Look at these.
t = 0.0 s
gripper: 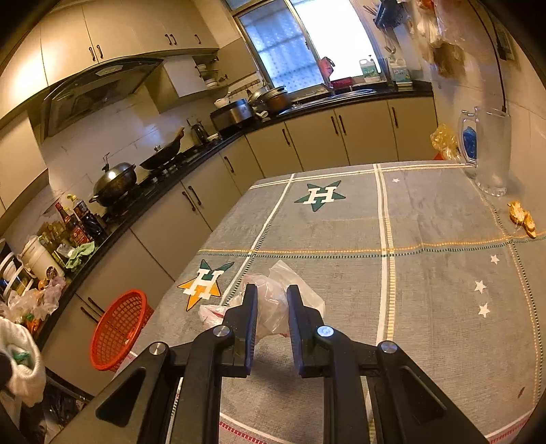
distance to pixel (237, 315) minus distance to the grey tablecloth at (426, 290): -3.4 inches.
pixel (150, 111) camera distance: 51.4 inches.
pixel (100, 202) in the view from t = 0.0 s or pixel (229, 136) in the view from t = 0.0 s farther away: Pixel (229, 136) in the view from t = 0.0 s.
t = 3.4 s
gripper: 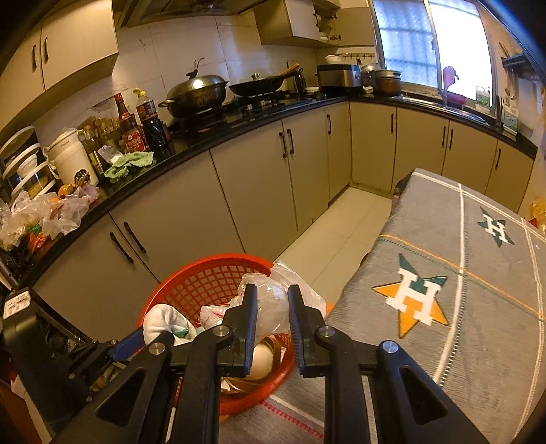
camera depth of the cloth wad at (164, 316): 6.9 inches.
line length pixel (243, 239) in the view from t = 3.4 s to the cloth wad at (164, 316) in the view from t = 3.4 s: 30.9 inches.
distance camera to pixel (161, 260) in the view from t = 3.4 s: 26.4 inches.
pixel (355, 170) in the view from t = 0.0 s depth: 17.1 inches.
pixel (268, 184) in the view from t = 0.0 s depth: 21.3 inches.
